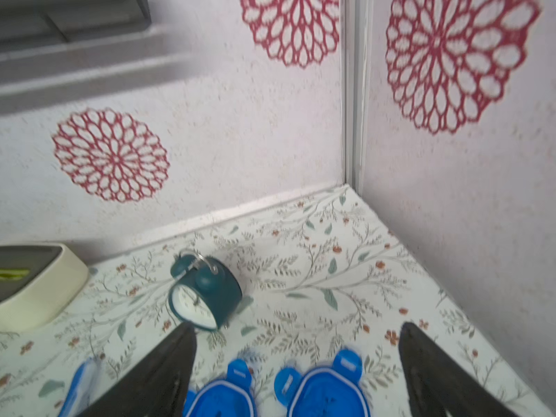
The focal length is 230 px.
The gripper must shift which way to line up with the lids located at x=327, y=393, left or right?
Horizontally, the lids located at x=327, y=393 are offset from the gripper to the right.
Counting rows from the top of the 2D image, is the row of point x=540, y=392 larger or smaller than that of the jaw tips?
The row number is larger for point x=540, y=392.
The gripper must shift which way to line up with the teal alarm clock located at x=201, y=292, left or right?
Horizontally, the teal alarm clock located at x=201, y=292 is offset from the gripper to the left.
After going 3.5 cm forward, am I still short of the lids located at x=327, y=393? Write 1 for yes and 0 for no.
1
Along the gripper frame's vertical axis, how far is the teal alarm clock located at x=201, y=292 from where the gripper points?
In gripper coordinates, the vertical correction needed to align with the teal alarm clock located at x=201, y=292 is 13.7 cm down.
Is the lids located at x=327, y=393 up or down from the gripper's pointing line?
For pointing at the lids located at x=327, y=393, the required vertical shift in the tool frame is down.
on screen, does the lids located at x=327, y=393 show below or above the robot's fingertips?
The lids located at x=327, y=393 appears below the robot's fingertips in the picture.
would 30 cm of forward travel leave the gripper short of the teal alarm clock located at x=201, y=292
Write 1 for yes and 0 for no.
0
